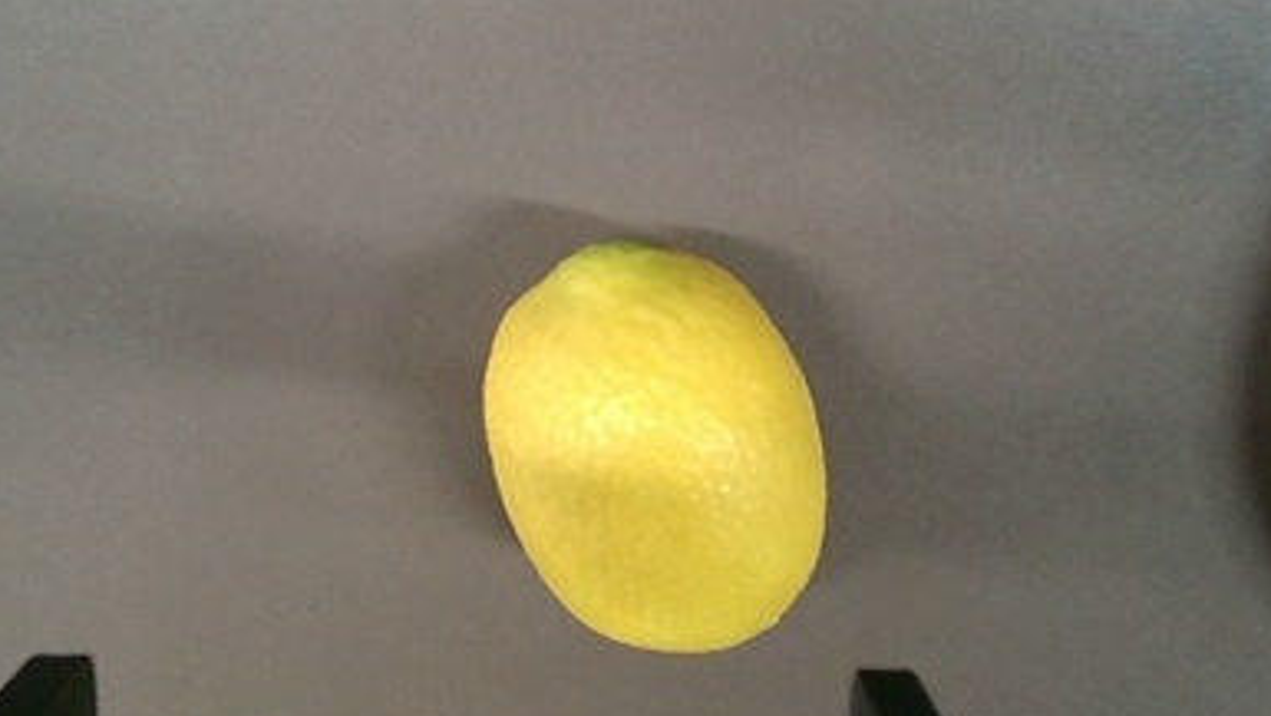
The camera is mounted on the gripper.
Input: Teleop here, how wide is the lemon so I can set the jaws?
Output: 0.061 meters.
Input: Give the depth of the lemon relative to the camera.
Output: 0.223 meters.
